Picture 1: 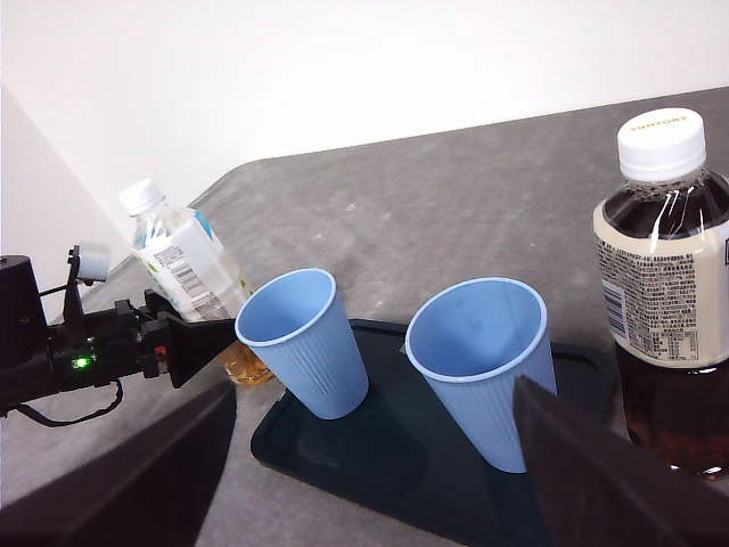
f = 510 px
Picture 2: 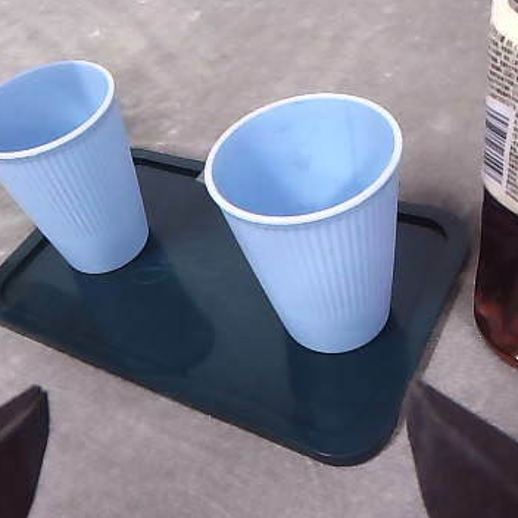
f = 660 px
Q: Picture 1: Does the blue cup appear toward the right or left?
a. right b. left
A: a
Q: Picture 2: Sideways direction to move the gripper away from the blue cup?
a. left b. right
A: b
